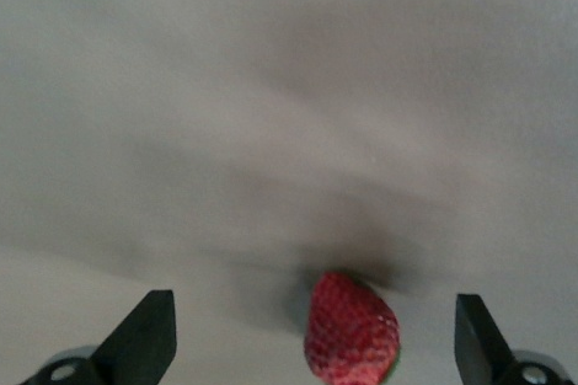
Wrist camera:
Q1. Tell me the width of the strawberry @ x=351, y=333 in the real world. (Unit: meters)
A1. Approximately 0.030 m.

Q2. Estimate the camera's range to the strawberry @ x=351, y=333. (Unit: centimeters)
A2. It's roughly 14.5 cm from the lens.

